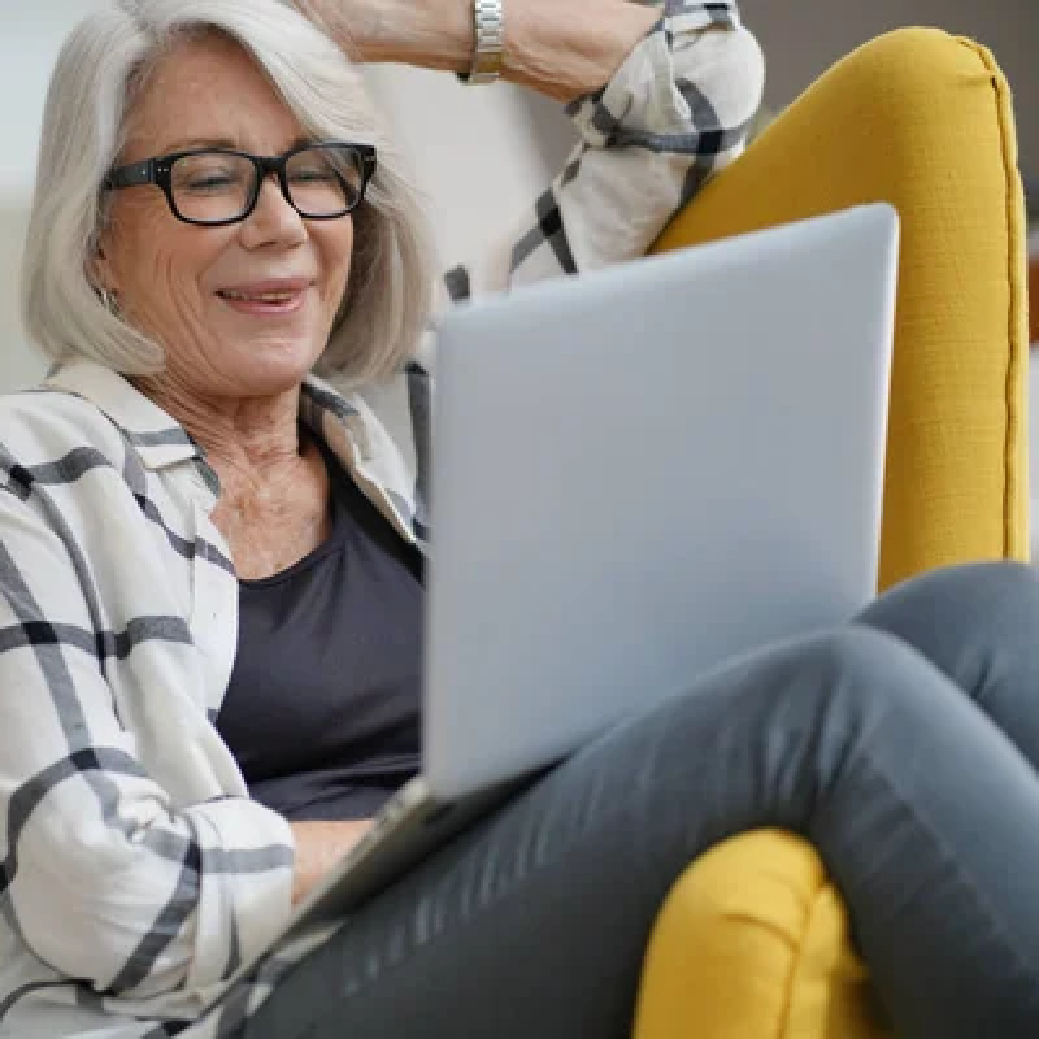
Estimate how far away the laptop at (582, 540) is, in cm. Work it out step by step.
Edges: (887, 206), (268, 961)
Actual span ≈ 37.7 cm
Apparent span = √((887 - 268)² + (961 - 206)²) = 976 px
Focal length ≈ 4560 px
Depth = focal length × actual span / apparent span = 4560 × 37.7 / 976 = 176.1 cm
